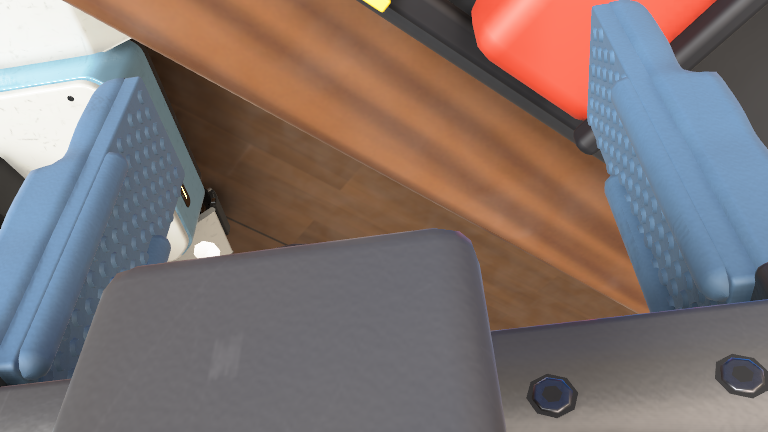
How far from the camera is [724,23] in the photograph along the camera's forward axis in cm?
18.8

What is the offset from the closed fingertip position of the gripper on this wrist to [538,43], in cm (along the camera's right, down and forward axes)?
(4.7, -2.2, 4.4)

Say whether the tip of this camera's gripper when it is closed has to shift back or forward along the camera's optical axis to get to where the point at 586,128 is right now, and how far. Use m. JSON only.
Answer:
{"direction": "forward", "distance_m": 0.059}

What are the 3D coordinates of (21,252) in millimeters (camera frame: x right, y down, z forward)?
(-58, 6, 112)

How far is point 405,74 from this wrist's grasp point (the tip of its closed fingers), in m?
0.130

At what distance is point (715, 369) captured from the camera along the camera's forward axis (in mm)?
68

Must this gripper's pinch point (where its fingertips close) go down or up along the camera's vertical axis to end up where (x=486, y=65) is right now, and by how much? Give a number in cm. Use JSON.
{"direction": "up", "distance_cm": 2.5}

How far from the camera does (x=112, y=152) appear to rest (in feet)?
0.432

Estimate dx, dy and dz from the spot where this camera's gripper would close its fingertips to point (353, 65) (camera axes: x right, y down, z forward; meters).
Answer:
(-0.009, -0.033, 0.123)

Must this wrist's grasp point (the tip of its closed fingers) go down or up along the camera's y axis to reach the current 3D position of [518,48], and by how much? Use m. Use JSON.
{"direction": "up", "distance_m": 0.021}

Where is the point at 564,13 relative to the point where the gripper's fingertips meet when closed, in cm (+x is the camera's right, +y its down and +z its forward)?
(5.2, -2.9, 3.8)

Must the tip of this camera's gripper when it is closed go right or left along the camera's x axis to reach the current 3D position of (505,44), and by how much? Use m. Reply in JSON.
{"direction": "right", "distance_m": 0.037}

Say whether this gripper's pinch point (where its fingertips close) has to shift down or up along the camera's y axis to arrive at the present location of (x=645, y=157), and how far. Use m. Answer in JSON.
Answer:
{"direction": "down", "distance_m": 0.017}

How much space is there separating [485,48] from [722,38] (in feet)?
0.208

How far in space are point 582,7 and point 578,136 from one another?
1.61 inches

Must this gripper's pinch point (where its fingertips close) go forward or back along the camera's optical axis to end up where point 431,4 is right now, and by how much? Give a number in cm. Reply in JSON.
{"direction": "forward", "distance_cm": 6.8}

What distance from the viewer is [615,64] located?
129mm

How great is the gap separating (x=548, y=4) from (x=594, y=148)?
0.048 metres

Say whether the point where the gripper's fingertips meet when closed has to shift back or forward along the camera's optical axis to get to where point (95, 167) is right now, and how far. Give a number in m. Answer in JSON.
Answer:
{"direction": "back", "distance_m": 0.028}

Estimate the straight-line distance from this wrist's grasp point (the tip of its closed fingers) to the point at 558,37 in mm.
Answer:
71
